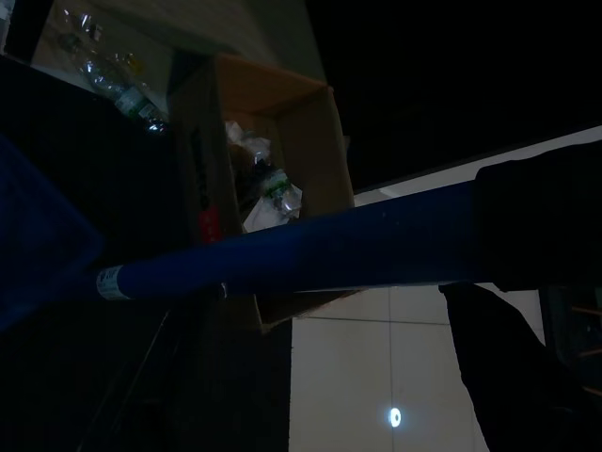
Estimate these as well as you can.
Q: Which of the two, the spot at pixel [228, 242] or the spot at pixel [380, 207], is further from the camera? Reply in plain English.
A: The spot at pixel [228, 242] is deeper.
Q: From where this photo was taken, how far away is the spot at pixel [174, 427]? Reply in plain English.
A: Around 66 millimetres.
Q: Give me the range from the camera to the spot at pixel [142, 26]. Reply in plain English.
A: About 610 millimetres from the camera.
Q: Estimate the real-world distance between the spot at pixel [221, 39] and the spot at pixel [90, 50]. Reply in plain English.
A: approx 261 millimetres
